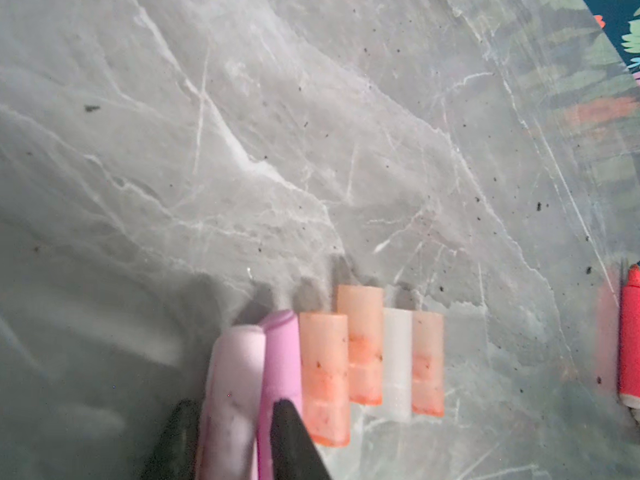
Looking at the pale pink cap seen at (232,375) and the spot at (566,233), the camera sits closer to the pale pink cap seen at (232,375).
In this image, the depth of the spot at (292,270) is roughly 5.0 inches.
The 3D distance between the spot at (238,84) and the pale pink cap seen at (232,375) comes to 3.3 inches.
